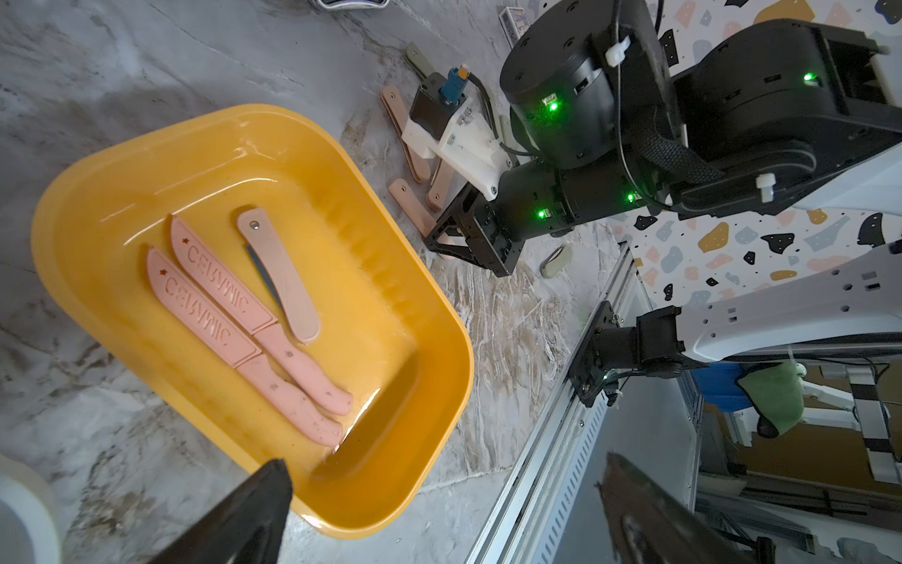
The yellow tub at [245, 157] left of gripper? Return a boolean.
True

Should the gripper move to the right or to the left in order to pull away from the salmon-pink knife at [198, 261]?
Right

Please state whether the salmon-pink knife at [198, 261] is down or up from the yellow tub at [245, 157] in the image frame.
Down

